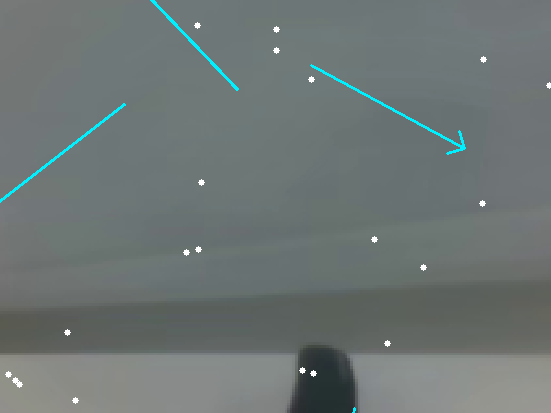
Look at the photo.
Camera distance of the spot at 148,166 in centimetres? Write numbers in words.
Fifty-one centimetres.

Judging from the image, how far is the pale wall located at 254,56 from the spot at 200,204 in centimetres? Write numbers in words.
Fifteen centimetres.

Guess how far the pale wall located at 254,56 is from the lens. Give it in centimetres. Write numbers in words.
Forty centimetres.

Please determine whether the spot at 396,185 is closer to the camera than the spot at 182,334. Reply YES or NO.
YES.

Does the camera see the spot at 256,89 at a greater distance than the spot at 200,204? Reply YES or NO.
NO.

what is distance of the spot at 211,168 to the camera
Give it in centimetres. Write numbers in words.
Forty-nine centimetres.

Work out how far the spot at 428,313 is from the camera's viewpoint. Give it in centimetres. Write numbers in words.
Fifty-two centimetres.

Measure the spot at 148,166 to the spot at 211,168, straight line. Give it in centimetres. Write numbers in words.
Four centimetres.

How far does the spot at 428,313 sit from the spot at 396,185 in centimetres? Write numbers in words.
Ten centimetres.

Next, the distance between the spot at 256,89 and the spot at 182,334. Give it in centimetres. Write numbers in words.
Twenty-six centimetres.

